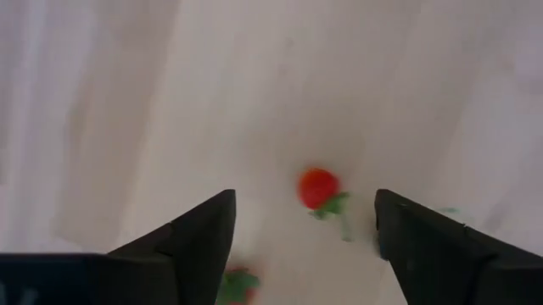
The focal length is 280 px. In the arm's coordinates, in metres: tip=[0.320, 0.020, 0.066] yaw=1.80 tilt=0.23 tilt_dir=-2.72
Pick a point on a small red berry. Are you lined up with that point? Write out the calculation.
Small red berry: pixel (318, 186)
Where the gripper would land: (294, 171)
Offset right in the image ≈ 0.014 m
Offset up in the image ≈ -0.009 m
Image right, in the arm's axes = (cos(yaw), sin(yaw)) = (cos(1.80), sin(1.80)) = (-0.227, 0.974)
Image up, in the arm's axes = (-sin(yaw), cos(yaw)) = (-0.974, -0.227)
Move = offset right × image right + offset up × image up = 0.014 × (-0.227, 0.974) + (-0.009) × (-0.974, -0.227) = (0.006, 0.016) m
New position = tip + move = (0.320, 0.020) + (0.006, 0.016) = (0.326, 0.036) m
Distance to move = √(0.006² + 0.016²) = 0.017 m
Lined up (within 0.02 m)? 0.017 < 0.02, so yes
